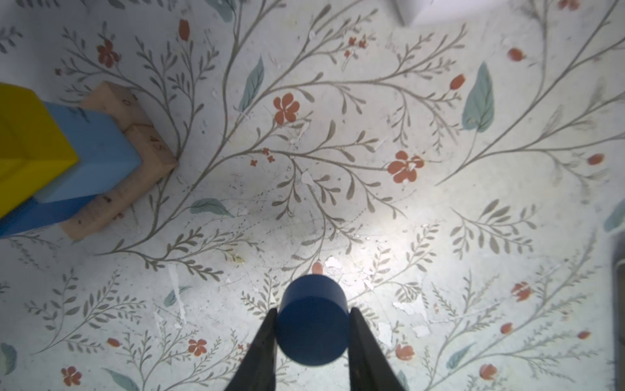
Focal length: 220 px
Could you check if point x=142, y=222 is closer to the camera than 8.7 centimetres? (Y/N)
N
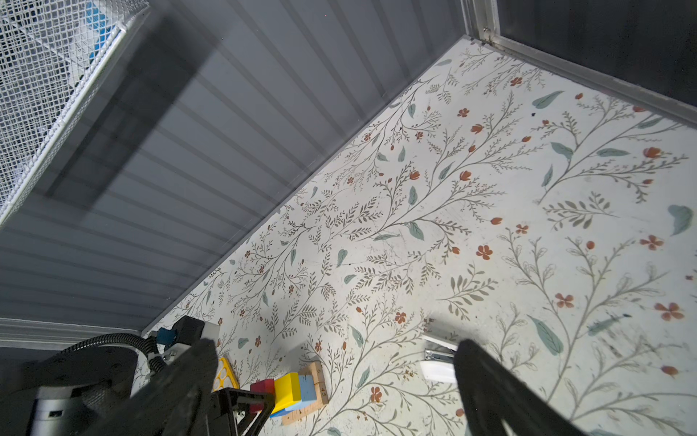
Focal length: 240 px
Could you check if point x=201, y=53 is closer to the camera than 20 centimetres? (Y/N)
N
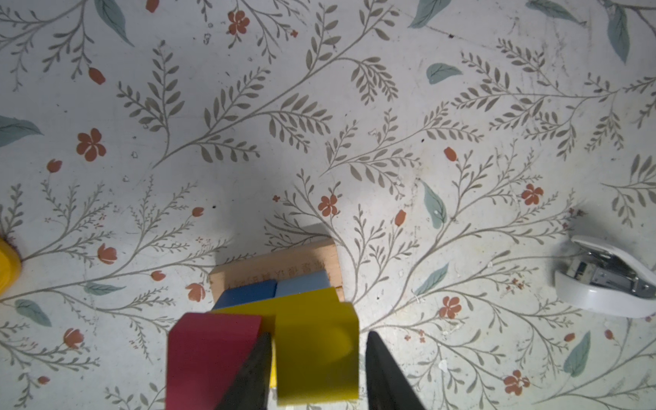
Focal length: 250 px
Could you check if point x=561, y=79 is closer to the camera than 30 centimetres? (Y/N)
Y
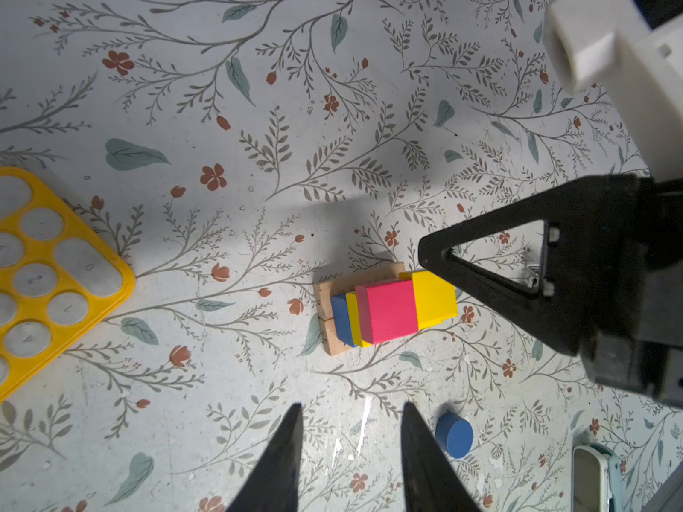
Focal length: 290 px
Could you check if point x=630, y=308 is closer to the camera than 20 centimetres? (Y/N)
Y
